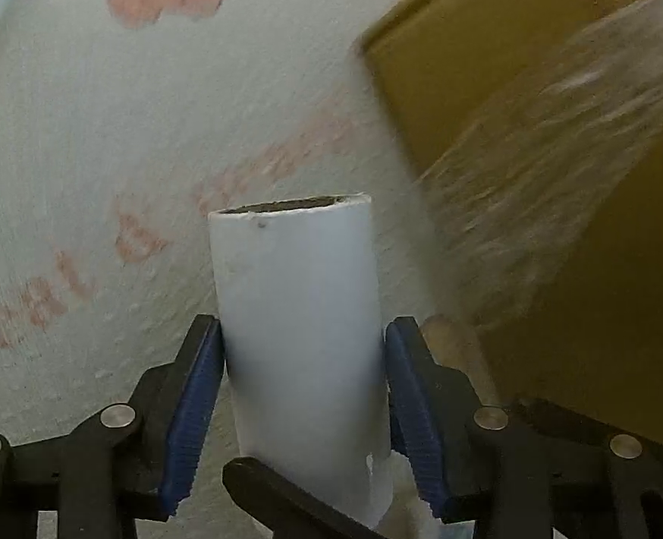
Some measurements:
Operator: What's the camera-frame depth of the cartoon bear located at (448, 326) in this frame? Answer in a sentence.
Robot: There isn't a cartoon bear in this view.
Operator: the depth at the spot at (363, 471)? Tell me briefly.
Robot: 125 mm or so.
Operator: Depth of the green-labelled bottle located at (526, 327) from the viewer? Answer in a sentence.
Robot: I don't see a green-labelled bottle.
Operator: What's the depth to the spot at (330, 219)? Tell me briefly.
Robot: Estimated at 107 mm.
